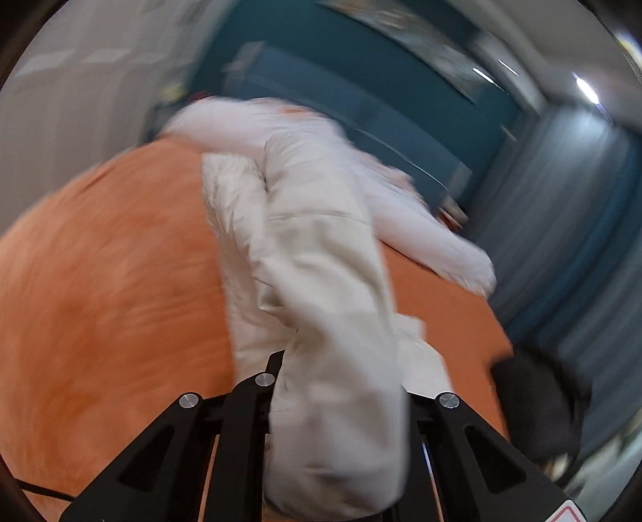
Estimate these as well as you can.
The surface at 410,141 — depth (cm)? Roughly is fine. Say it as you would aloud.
One hundred fifty-seven centimetres
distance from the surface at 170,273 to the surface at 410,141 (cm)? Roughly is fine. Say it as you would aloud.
One hundred seventy-eight centimetres
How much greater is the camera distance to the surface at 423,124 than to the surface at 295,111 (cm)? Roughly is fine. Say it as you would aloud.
Thirty-three centimetres
